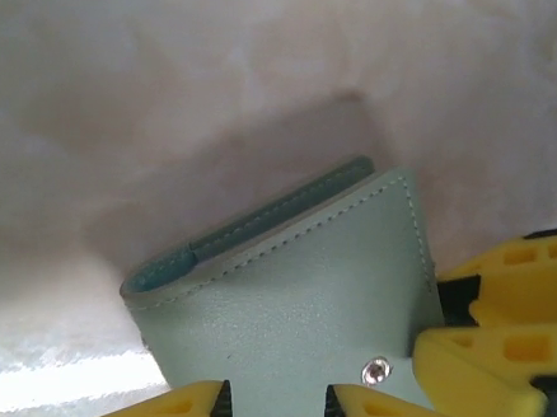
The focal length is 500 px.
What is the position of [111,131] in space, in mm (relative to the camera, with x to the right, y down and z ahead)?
(-37, -17, 111)

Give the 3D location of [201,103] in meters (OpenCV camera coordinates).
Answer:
(-0.018, -0.025, 0.119)

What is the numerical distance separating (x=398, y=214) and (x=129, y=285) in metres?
0.069

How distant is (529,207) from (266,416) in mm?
133

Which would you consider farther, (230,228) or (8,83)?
(230,228)

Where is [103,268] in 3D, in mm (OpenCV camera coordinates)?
(-41, 14, 117)

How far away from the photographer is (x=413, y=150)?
157mm

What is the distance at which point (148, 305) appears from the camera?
0.108 m

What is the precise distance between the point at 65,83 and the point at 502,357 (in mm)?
112

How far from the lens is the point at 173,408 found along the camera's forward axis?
0.078 meters

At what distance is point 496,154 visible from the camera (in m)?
0.178

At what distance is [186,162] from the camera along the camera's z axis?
0.397 feet

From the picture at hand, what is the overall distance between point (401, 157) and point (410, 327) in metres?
0.052

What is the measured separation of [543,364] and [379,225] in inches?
1.87

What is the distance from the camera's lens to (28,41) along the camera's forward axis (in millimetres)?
99

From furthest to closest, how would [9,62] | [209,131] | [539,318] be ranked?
[539,318], [209,131], [9,62]

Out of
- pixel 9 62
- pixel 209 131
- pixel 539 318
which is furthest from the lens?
pixel 539 318

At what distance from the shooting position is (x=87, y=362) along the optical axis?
120mm

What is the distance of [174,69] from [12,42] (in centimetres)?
3.3

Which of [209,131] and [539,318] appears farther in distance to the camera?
[539,318]

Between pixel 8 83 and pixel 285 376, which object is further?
pixel 285 376

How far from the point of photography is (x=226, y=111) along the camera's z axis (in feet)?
0.404

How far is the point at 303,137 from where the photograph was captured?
0.136 metres
